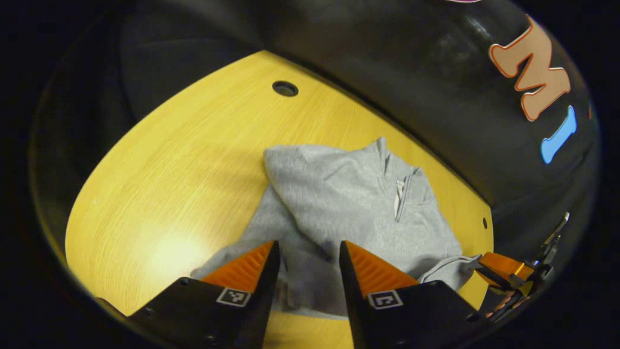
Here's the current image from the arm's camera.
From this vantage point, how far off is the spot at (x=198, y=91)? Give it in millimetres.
about 251mm
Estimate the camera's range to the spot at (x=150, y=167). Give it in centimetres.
about 17.2cm
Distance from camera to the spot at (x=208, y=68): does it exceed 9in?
yes
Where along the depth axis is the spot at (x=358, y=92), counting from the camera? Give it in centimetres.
about 40.0cm
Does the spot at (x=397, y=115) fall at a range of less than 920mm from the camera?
yes
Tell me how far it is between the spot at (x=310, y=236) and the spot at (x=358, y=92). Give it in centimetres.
about 37.7cm
